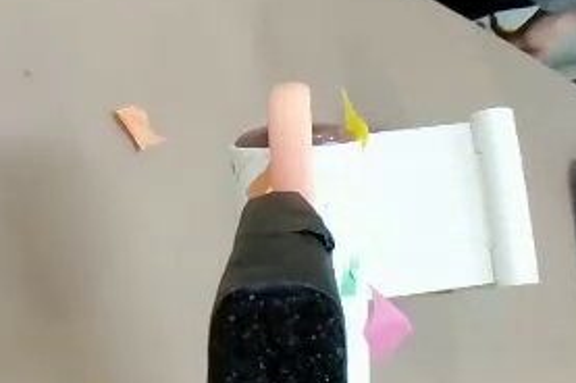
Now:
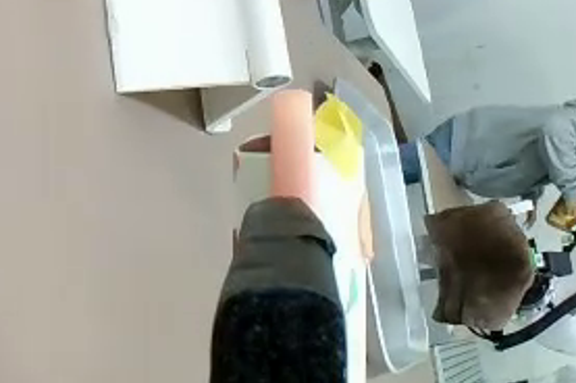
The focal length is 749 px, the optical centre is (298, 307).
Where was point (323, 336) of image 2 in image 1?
on the gripper
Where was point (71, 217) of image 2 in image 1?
out of view
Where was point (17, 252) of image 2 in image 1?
out of view
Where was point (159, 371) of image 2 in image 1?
out of view
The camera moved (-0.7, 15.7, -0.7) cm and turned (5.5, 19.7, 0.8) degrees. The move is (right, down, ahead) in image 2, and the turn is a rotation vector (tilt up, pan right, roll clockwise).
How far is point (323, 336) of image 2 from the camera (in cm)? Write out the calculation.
Same point in image 1: it moves with the camera, so can't triangulate
Depth ≈ 9.8 cm
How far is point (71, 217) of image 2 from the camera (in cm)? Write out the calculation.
Same point in image 1: out of view, so can't triangulate
Depth ≈ 38.0 cm
